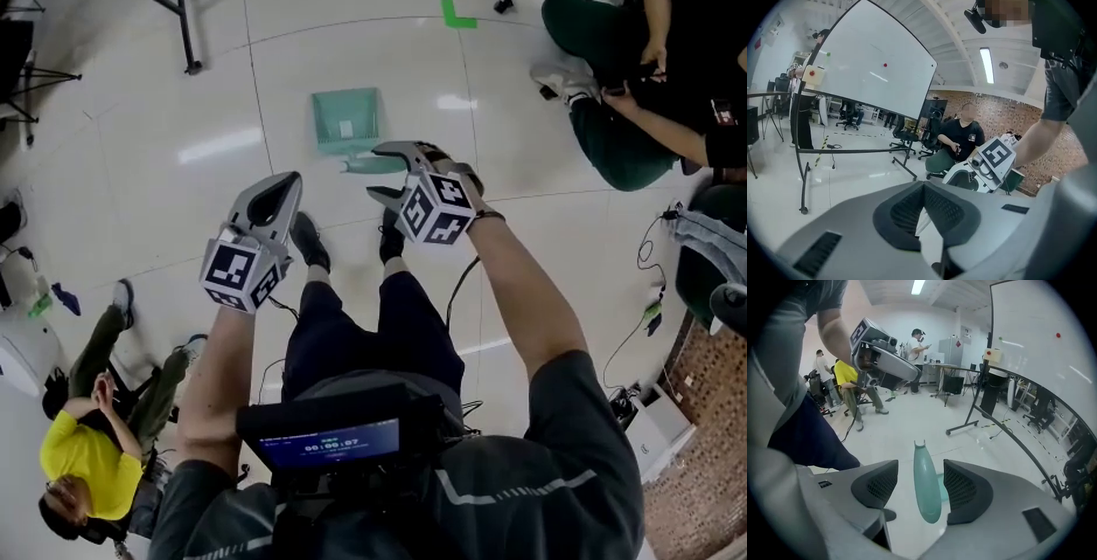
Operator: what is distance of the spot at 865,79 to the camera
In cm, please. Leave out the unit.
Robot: 64
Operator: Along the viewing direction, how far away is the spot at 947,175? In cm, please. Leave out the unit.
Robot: 25
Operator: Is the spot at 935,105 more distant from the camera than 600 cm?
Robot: No
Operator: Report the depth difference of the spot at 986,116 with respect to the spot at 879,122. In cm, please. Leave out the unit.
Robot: -217
